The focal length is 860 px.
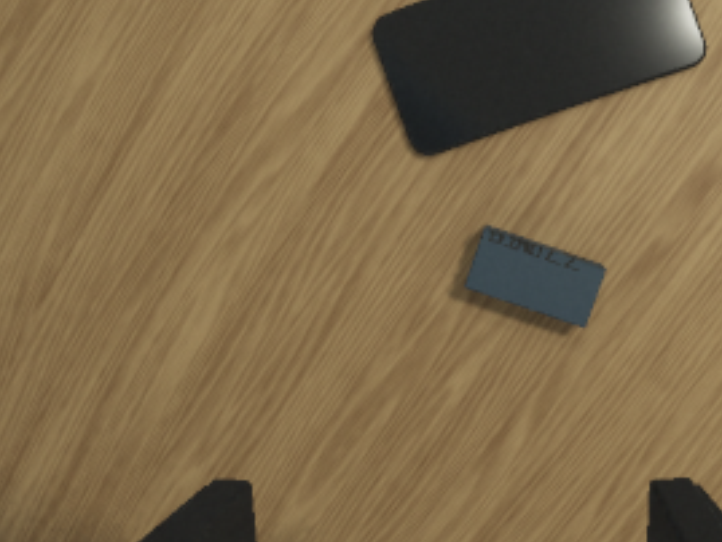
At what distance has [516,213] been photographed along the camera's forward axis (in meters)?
0.437

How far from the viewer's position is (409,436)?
46.2 cm

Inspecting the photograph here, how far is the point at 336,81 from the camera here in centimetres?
44.5

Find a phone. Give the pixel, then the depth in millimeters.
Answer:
[538,38], 416 millimeters

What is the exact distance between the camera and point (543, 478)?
0.452 metres

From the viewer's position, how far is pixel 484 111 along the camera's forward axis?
1.395ft

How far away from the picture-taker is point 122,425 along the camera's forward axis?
492 mm

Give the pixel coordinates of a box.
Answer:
(535,277)
